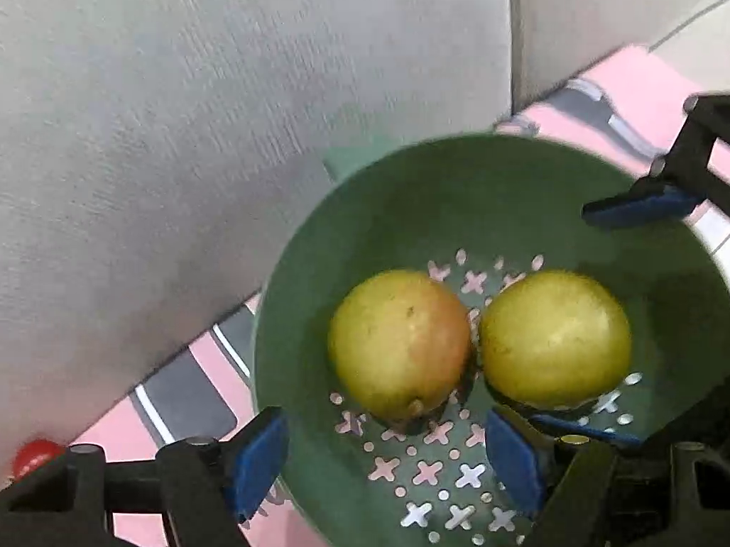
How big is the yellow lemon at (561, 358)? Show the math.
Physical size ≈ 5.3 cm
Opposite edges: (524, 280), (583, 404)
Size in pixels = sqrt((583 - 524)^2 + (404 - 280)^2) = 137 px
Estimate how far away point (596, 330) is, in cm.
18.7
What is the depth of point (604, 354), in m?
0.186
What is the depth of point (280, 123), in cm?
21.1
